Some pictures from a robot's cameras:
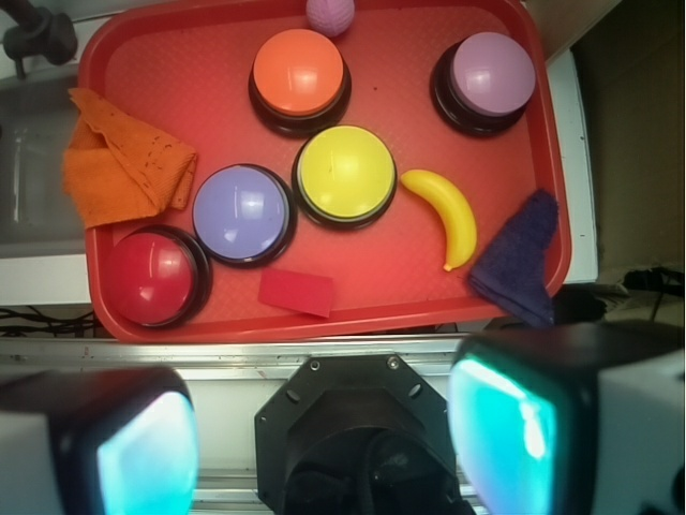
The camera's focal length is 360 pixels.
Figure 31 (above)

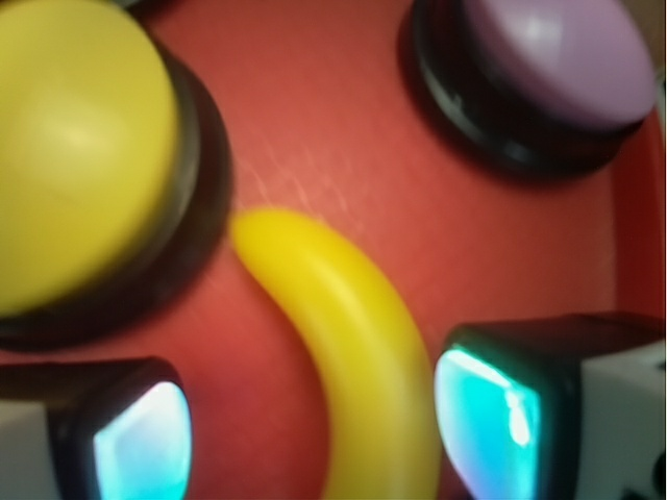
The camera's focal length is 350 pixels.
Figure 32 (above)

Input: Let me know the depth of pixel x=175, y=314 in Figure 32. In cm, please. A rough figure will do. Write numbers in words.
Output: Nine centimetres.
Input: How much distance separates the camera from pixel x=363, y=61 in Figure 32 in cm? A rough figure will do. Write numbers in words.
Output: Eleven centimetres.
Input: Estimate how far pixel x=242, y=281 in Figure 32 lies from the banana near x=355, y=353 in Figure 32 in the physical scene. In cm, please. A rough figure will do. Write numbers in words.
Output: Four centimetres.
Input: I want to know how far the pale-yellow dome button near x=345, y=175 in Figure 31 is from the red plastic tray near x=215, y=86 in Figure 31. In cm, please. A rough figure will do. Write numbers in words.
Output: Sixteen centimetres.
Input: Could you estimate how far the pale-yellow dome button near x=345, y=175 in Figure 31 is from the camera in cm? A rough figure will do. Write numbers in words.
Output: Twenty-eight centimetres.
